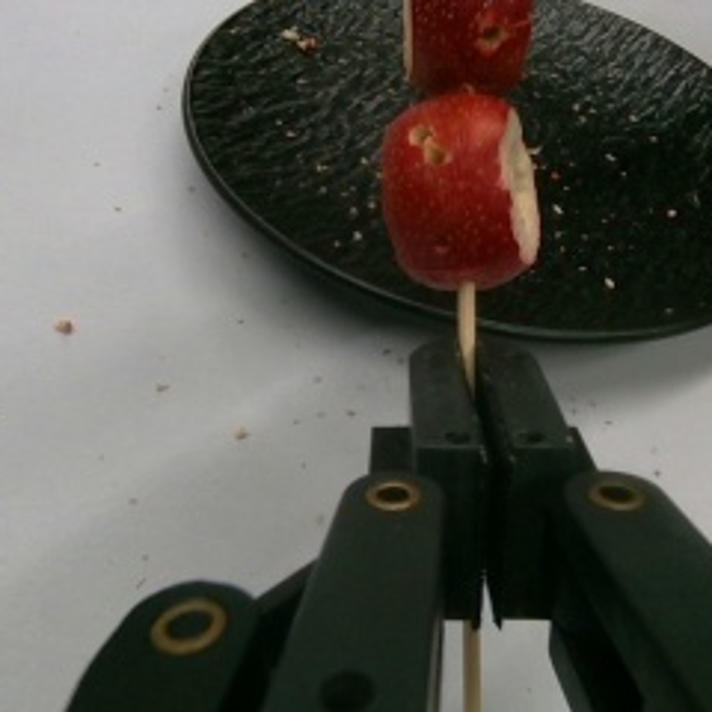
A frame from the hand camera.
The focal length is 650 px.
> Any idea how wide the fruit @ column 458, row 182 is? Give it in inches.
Best guess: 0.8 inches.
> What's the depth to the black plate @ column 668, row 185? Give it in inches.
About 8.8 inches.
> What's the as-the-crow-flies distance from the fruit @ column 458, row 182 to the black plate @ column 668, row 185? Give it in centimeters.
Roughly 16.6 centimeters.
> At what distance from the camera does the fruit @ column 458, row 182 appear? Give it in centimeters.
About 8.8 centimeters from the camera.
